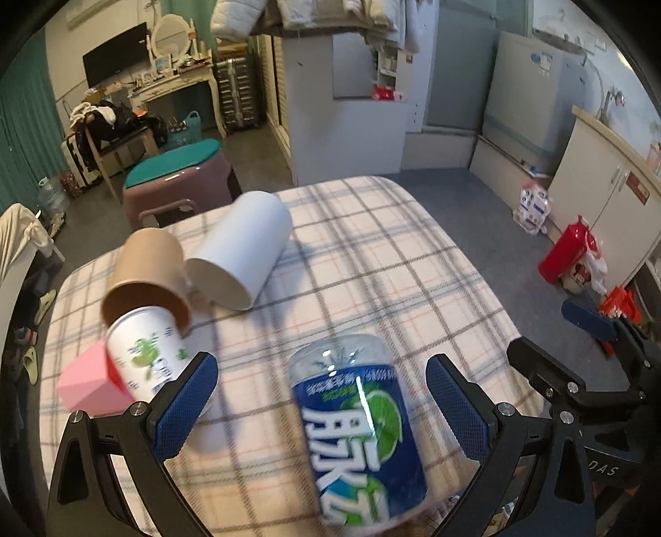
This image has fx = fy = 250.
Could you estimate how far the plaid table near (372, 264) is from the camera in centimeters? Answer: Along the camera's viewing axis, the plaid table near (372, 264) is 26.1 cm out.
Would you say the leaf-printed paper cup near (149, 351) lies more than 20 cm from where the camera is? Answer: no
Tell me the distance between the camera and the white cup near (243, 256). Use centimeters. Answer: The white cup near (243, 256) sits 19.5 cm from the camera.
How far is the leaf-printed paper cup near (149, 351) away from the spot at (131, 375) in centimeters? Answer: A string stretched from the leaf-printed paper cup near (149, 351) to the spot at (131, 375) would measure 2.4 cm.
Depth estimate for the brown cup near (149, 273), please. Use centimeters. Answer: The brown cup near (149, 273) sits 16.4 cm from the camera.
Which is the closer of the two, the teal cushion near (173, 162) or the spot at (275, 328)? Answer: Of the teal cushion near (173, 162) and the spot at (275, 328), nearest the camera position is the spot at (275, 328).
which one closer to camera, the spot at (347, 117) or the spot at (416, 455)? Answer: Between the spot at (416, 455) and the spot at (347, 117), the nearer to the camera turns out to be the spot at (416, 455).
Distance from camera to the spot at (348, 203): does it exceed 20 cm? Answer: yes
